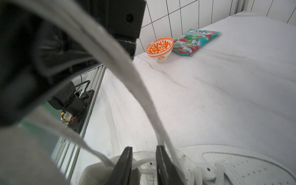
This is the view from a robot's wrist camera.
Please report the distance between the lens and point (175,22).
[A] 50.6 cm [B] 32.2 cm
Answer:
A
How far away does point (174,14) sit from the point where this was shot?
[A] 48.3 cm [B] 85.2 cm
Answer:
A
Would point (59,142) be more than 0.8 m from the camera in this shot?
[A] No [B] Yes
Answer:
A
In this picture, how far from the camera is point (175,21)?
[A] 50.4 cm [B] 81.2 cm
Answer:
A
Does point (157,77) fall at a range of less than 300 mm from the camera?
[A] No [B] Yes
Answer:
A
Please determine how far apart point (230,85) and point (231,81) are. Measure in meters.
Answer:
0.014 m
